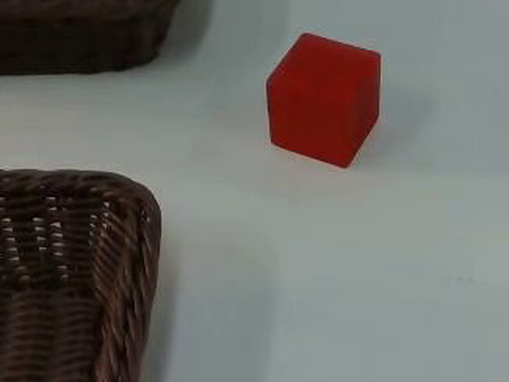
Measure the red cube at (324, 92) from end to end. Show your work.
Real span: about 6.7 cm
Endpoints: (306, 156), (339, 42)
Span in pixels = sqrt((339 - 306)^2 + (156 - 42)^2) = 119 px
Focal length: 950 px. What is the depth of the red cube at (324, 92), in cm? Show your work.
Depth = focal length * real span / span in pixels = 950 * 6.7 / 119 = 53.5 cm
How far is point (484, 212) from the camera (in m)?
0.52
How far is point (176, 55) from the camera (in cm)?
61.3
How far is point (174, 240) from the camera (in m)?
0.51
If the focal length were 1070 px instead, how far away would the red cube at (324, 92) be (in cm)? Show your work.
Depth = focal length * real span / span in pixels = 1070 * 6.7 / 119 = 60.2 cm
